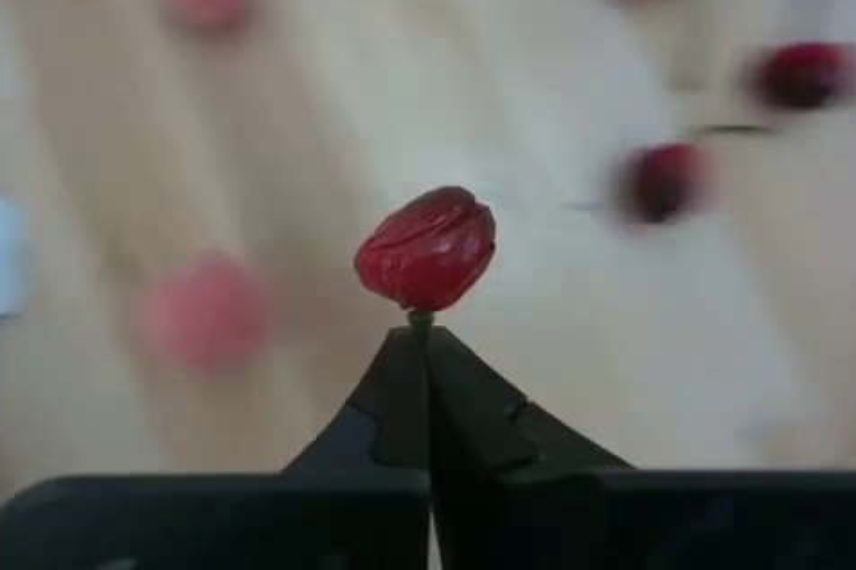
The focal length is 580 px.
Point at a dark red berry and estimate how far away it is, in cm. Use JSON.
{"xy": [810, 72], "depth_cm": 15.5}
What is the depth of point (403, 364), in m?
0.088
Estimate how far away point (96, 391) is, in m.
0.169
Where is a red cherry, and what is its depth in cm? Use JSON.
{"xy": [666, 171], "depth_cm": 15.2}
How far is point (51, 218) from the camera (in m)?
0.174
